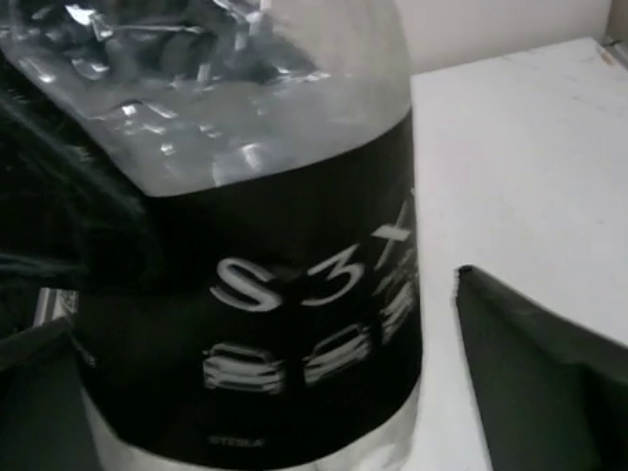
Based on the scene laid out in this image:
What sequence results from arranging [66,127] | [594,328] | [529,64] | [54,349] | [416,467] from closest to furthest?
1. [66,127]
2. [54,349]
3. [416,467]
4. [594,328]
5. [529,64]

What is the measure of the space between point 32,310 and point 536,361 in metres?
0.555

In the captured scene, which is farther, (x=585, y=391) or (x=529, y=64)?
(x=529, y=64)

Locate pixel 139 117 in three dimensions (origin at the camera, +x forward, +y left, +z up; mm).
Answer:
(68, 22, 15)

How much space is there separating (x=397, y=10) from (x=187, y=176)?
0.654 metres

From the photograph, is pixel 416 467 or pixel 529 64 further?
pixel 529 64

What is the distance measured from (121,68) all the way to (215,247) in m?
0.025

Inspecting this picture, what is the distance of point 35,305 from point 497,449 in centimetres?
54.1

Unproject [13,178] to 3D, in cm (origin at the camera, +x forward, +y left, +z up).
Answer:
(7.6, 4.2, 0.8)

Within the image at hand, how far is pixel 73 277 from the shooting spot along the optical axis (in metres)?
0.077

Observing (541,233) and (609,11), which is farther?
(609,11)

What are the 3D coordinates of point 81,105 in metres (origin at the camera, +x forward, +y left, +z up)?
(0.069, 0.030, 0.017)

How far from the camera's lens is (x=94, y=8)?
2.61 inches

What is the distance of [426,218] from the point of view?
549 millimetres

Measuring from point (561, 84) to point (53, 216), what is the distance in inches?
27.41

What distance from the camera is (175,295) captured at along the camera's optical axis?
7.5cm

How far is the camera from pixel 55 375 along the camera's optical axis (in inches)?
3.68

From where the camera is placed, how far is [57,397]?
0.094 meters

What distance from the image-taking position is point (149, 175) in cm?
6.9

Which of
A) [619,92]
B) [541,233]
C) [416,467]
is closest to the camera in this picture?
[416,467]

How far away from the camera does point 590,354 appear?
0.085m

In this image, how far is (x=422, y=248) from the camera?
0.525m
